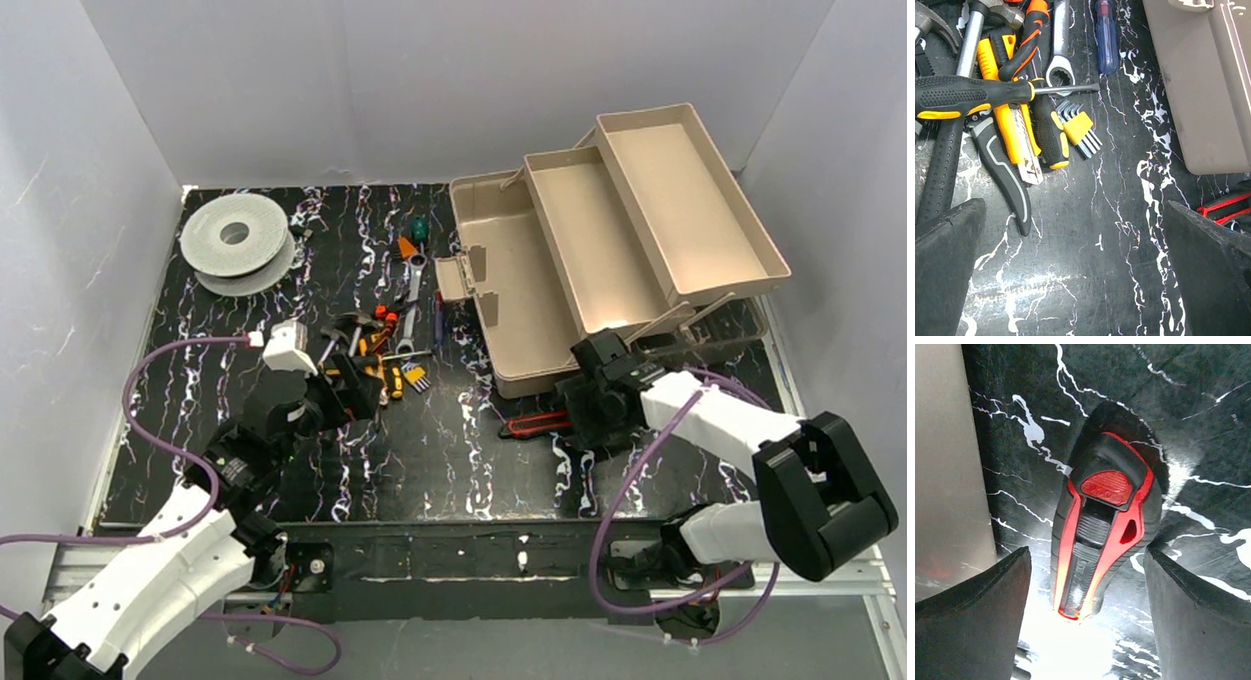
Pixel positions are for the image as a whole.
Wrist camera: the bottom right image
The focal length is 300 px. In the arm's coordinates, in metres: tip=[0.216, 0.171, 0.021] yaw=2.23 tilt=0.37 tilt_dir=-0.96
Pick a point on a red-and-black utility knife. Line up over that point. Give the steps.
Red-and-black utility knife: at (1101, 519)
Going straight down, the gripper lands at: (1087, 554)
Offset right in the image ≈ 0.009 m
Offset up in the image ≈ 0.037 m
Image right, in the arm's axes = (cos(yaw), sin(yaw)) = (cos(2.23), sin(2.23)) = (-0.612, 0.790)
Image up, in the arm's axes = (-sin(yaw), cos(yaw)) = (-0.790, -0.612)
Move = offset right · image right + offset up · image up = 0.009 · (-0.612, 0.790) + 0.037 · (-0.790, -0.612) = (-0.035, -0.016) m
New position = tip + move = (0.216, 0.171) + (-0.035, -0.016) = (0.181, 0.155) m
Distance to move = √((-0.035)² + (-0.016)²) = 0.038 m
Lined up to begin with (within 0.02 m)? 0.038 ≥ 0.02, so no
